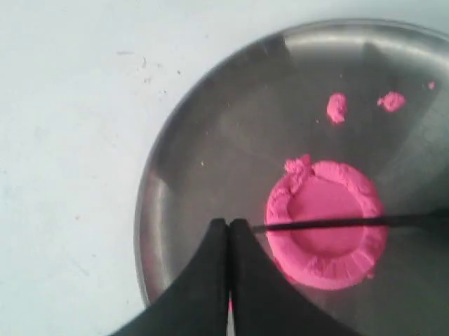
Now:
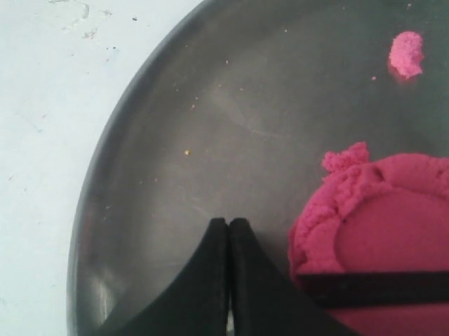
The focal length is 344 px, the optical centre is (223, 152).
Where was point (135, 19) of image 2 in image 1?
[179, 72]
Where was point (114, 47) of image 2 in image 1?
[164, 91]
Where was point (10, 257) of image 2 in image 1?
[96, 226]
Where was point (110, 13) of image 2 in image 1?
[161, 66]
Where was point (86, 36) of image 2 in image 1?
[145, 81]
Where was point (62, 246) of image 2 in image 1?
[131, 221]
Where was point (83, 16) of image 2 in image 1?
[142, 66]
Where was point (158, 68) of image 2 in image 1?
[197, 110]
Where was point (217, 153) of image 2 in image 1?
[233, 167]
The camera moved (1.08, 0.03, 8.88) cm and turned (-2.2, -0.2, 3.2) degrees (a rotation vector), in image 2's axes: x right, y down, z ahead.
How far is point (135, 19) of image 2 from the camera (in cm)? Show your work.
Match in image 1: (179, 72)
Lens distortion: small
Without the rotation = (179, 72) rotated by (2.2, 0.2, -3.2) degrees = (175, 61)
Parallax in y = 61 - 19 = 42 px
Pixels from centre = 61 - 152 = -91 px
Depth = (focal length * move down - pixels from centre * move ahead) / parallax = (344 * 0.03 - (-91) * 8.88) / 42 = (10.32 - (-808.08)) / 42 = 818.4 / 42 = 19.5 cm
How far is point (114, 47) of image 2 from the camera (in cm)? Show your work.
Match in image 1: (164, 91)
Lens distortion: small
Without the rotation = (164, 91) rotated by (2.2, 0.2, -3.2) degrees = (161, 81)
Parallax in x = 161 - 114 = 47 px
Pixels from centre = 161 - 223 = -62 px
Depth = (focal length * move right - pixels from centre * move ahead) / parallax = (344 * 1.08 - (-62) * 8.88) / 47 = (371.52 - (-550.56)) / 47 = 922.08 / 47 = 19.6 cm
